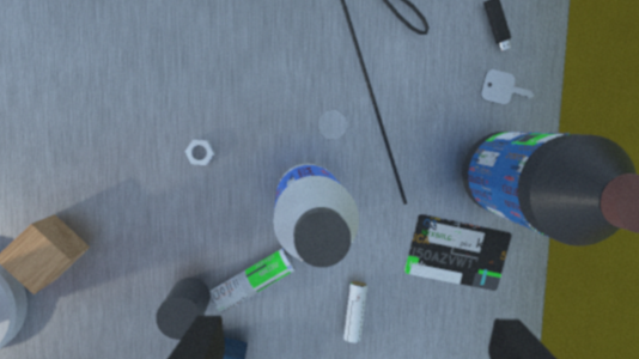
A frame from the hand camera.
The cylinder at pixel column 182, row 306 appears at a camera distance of 36.9 centimeters.
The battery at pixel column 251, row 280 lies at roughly 39.9 centimeters from the camera.
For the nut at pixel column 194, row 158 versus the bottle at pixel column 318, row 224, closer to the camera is the bottle.
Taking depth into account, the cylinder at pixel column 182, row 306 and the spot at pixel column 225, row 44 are 20.6 centimeters apart.
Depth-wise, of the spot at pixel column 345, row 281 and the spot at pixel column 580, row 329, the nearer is the spot at pixel column 345, row 281.
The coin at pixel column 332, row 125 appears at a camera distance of 40.8 centimeters.
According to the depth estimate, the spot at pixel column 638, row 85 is 74.6 centimeters from the camera.
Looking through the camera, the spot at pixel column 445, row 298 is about 43.4 centimeters away.
